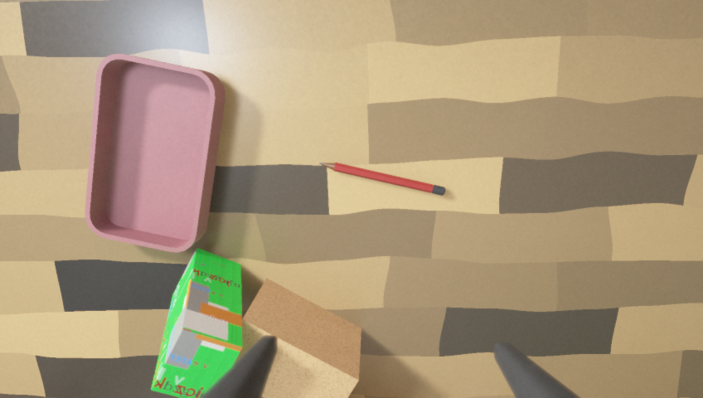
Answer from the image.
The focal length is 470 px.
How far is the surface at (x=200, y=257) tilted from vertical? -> around 0°
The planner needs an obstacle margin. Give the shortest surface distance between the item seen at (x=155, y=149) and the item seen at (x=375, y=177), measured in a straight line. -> around 8.5 cm
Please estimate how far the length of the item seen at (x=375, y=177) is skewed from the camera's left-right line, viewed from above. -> around 13°
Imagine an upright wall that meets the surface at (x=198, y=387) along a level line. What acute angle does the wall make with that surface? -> around 72°
